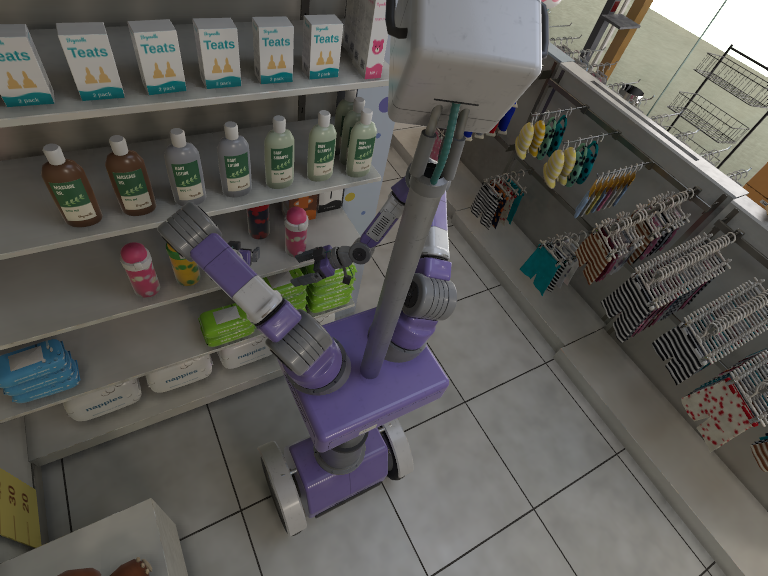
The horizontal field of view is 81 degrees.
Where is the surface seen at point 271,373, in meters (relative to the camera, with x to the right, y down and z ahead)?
(-0.536, 0.407, 2.145)

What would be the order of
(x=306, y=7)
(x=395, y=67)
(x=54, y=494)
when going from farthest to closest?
(x=54, y=494)
(x=306, y=7)
(x=395, y=67)

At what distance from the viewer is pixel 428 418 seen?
2.238m

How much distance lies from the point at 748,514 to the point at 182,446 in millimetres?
2618

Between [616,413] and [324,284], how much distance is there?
5.475 ft

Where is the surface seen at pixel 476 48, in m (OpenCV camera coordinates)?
(0.102, -0.265, 0.499)

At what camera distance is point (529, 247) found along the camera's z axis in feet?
9.847

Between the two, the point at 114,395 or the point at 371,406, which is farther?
the point at 114,395

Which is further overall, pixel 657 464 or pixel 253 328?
pixel 657 464

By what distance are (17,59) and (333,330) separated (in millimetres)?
852

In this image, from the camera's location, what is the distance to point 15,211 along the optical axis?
1134 mm

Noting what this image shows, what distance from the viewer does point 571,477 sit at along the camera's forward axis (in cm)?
217.9

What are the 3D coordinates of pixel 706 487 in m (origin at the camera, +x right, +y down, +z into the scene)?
(1.547, 0.957, 2.161)

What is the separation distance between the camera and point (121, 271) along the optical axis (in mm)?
1471

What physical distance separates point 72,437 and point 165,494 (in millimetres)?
437

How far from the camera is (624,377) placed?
247.8 centimetres

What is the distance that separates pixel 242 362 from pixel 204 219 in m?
1.311

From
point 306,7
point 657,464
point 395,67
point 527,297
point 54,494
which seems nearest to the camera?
point 395,67

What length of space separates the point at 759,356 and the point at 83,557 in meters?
2.371

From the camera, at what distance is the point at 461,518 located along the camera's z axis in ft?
6.489

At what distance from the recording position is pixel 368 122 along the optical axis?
1.308 metres

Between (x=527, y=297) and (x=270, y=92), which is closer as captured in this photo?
(x=270, y=92)

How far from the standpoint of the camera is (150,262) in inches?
52.87
